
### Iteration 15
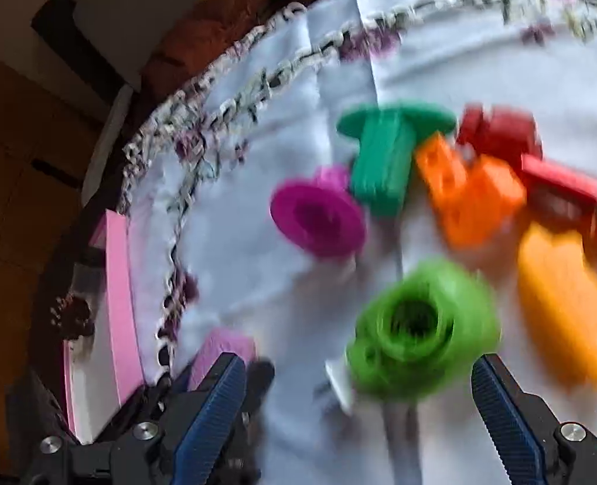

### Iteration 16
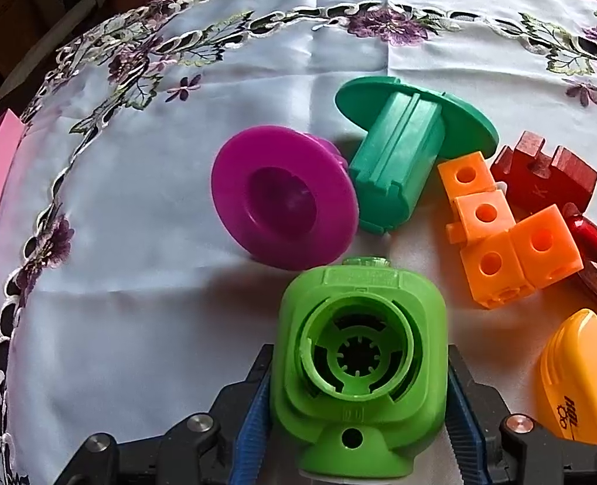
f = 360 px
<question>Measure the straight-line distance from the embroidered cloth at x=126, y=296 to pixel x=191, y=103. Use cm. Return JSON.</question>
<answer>{"answer_cm": 12.7}</answer>
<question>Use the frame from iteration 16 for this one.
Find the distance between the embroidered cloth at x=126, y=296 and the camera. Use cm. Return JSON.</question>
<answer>{"answer_cm": 14.9}</answer>
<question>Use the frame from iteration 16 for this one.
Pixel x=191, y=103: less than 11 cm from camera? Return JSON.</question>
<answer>{"answer": false}</answer>
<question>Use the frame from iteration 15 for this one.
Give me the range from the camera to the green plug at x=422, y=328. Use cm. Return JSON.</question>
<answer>{"answer_cm": 13.3}</answer>
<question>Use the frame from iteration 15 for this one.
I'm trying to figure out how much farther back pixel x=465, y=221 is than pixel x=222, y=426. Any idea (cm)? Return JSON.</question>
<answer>{"answer_cm": 5.9}</answer>
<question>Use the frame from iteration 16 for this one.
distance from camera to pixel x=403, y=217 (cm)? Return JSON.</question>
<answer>{"answer_cm": 12.9}</answer>
